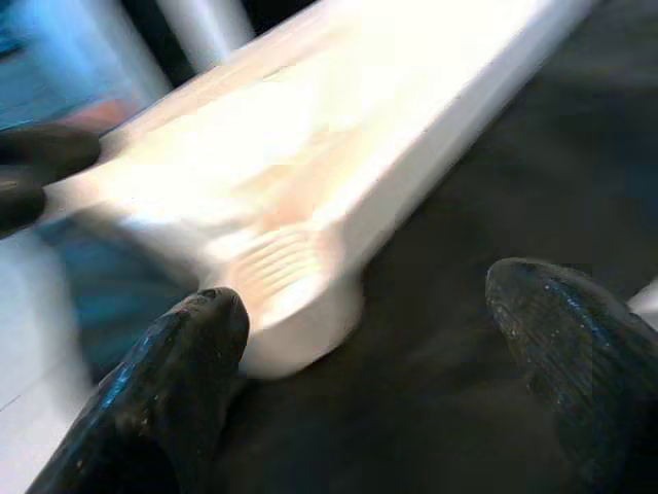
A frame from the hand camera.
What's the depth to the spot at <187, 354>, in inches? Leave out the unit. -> 2.8
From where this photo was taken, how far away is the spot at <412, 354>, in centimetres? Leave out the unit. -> 15.6
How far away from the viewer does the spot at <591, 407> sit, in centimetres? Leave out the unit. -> 6.6
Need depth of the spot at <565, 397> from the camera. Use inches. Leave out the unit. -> 2.8
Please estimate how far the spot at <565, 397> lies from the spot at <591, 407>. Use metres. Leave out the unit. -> 0.006
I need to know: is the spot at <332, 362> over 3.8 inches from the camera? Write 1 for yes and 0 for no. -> 1
